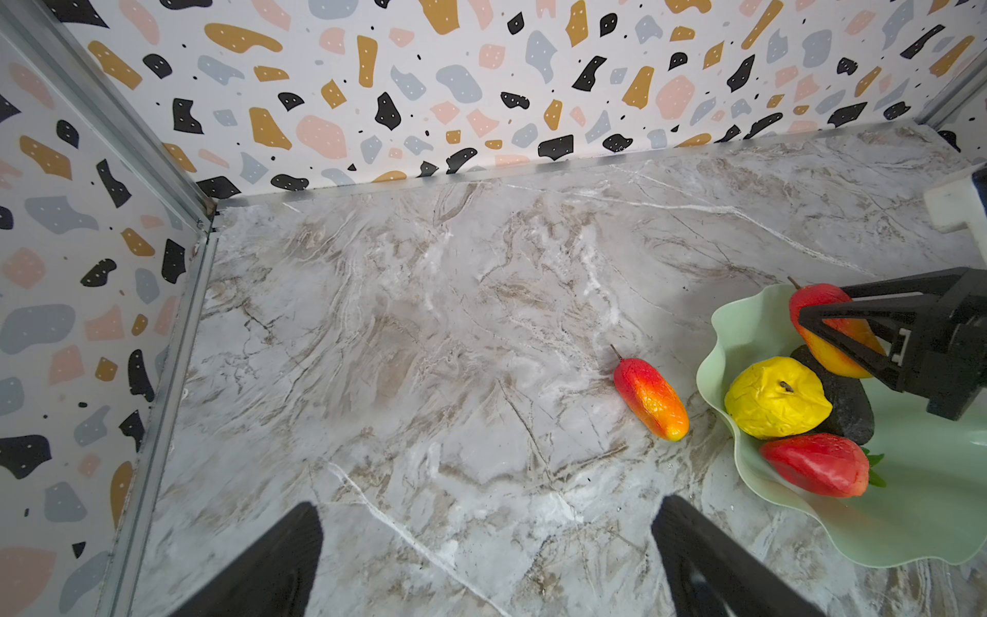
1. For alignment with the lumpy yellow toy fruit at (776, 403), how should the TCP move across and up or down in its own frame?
Right: 249 millimeters; down: 103 millimeters.
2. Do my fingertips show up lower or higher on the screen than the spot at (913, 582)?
Higher.
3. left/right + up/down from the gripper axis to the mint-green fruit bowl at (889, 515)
Right: 338 millimeters; down: 176 millimeters.
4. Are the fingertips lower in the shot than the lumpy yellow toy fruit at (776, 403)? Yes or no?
Yes.
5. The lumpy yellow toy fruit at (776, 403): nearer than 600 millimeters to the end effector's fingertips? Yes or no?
Yes.
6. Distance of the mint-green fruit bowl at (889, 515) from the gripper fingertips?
About 401 millimeters.
